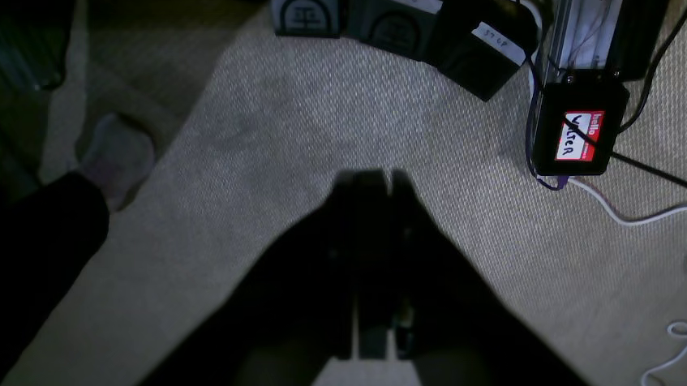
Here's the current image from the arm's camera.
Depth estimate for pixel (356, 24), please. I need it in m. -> That's 0.575 m.
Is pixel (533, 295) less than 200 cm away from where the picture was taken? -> Yes.
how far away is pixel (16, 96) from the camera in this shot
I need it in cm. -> Depth: 74.8 cm.
